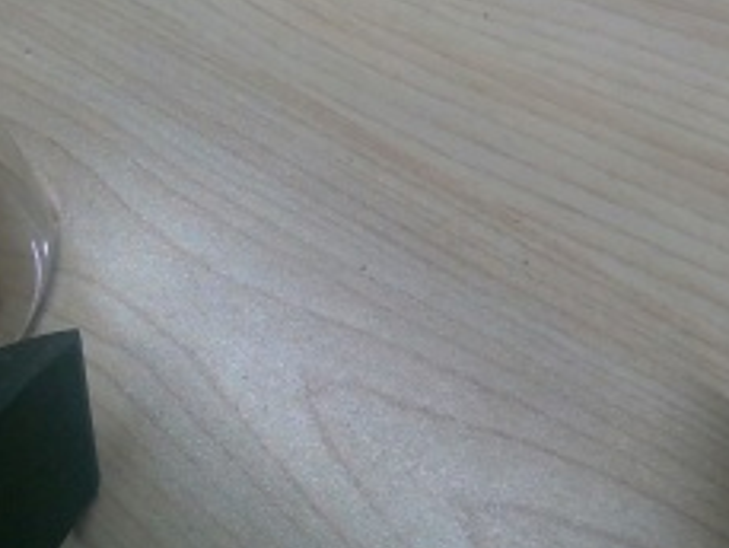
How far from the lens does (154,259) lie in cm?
12.2

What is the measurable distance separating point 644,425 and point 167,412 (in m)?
0.073

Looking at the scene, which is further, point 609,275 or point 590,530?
point 609,275

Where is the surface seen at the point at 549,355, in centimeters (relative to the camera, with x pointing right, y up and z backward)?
(3.0, -1.3, -11.0)

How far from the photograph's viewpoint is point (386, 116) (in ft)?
0.450

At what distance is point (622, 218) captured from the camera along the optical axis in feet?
0.404

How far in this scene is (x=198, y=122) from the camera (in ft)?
0.454

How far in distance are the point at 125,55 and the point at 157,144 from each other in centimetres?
2.7

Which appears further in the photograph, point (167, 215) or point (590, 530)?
point (167, 215)

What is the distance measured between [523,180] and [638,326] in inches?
1.34

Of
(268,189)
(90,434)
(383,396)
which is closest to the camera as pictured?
(90,434)

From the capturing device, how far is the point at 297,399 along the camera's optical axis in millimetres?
107

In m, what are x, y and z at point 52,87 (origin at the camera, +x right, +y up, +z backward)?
(-0.064, 0.038, -0.145)

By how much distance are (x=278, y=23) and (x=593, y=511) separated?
116 millimetres

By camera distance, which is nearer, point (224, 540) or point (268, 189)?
point (224, 540)

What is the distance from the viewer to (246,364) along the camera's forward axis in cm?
11.1

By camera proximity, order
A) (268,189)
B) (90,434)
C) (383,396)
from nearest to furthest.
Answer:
(90,434) → (383,396) → (268,189)

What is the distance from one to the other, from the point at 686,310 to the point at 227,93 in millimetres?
95

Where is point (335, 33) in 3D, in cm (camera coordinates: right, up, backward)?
(-0.6, 5.1, -15.0)

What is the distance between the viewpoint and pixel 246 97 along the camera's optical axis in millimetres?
141

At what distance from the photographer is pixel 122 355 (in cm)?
11.2

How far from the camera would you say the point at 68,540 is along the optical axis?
0.097 meters

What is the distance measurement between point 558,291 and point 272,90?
0.070 meters
